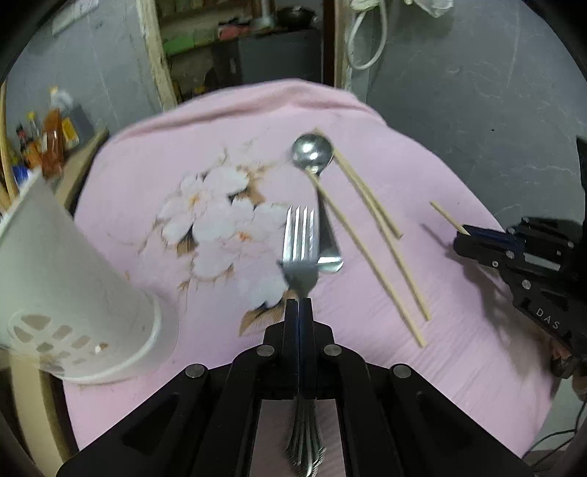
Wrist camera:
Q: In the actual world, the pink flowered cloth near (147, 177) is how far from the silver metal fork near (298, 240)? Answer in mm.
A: 216 millimeters
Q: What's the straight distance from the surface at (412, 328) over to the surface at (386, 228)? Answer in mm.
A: 82 millimeters
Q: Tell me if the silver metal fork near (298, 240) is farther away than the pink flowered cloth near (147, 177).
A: No
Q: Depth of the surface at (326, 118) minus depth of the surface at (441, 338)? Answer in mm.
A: 168 millimeters
